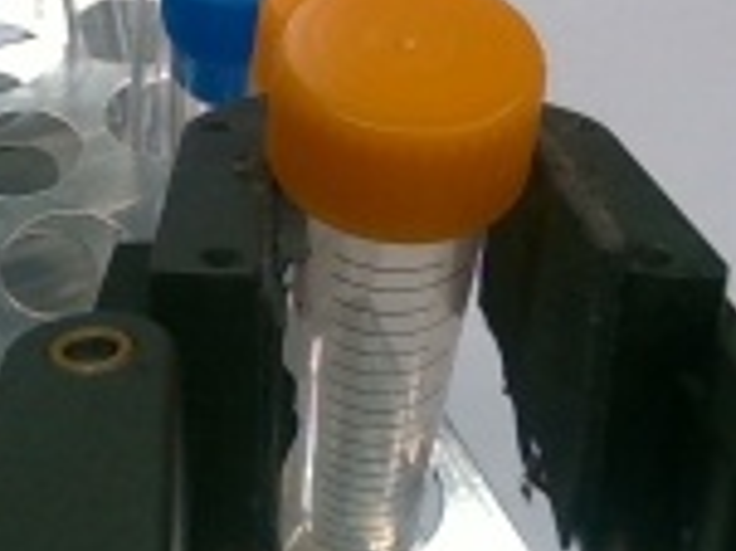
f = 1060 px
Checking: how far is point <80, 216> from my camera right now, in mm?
about 151 mm
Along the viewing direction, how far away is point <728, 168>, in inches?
about 10.9 in
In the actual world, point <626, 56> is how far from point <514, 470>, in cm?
about 13.8 cm
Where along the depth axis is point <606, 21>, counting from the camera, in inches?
about 12.2 in
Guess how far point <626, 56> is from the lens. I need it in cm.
about 30.2 cm
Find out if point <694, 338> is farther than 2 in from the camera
yep
